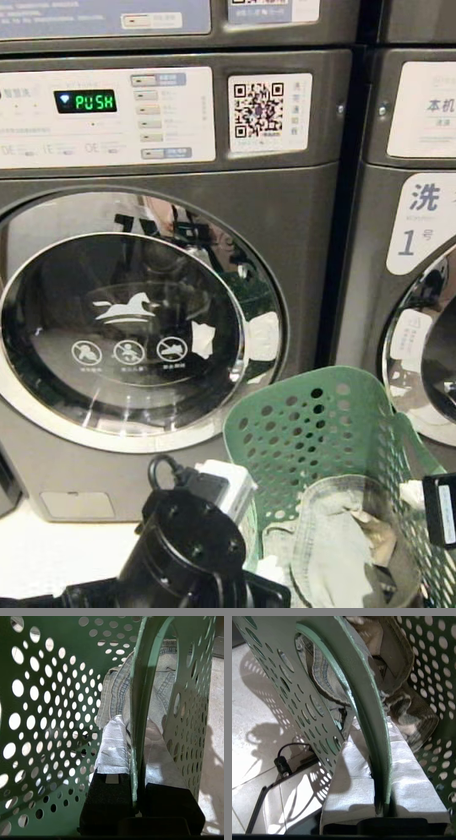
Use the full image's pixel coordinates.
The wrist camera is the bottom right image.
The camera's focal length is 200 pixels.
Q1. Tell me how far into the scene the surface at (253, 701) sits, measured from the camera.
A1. Roughly 70.0 cm from the viewpoint.

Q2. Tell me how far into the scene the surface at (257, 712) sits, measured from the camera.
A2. Roughly 69.8 cm from the viewpoint.

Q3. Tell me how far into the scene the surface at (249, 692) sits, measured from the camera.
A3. Roughly 70.0 cm from the viewpoint.

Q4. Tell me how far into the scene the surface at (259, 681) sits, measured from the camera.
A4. Roughly 71.4 cm from the viewpoint.

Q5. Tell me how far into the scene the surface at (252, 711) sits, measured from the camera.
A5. Roughly 69.4 cm from the viewpoint.

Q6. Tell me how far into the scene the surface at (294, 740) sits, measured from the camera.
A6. Roughly 72.0 cm from the viewpoint.

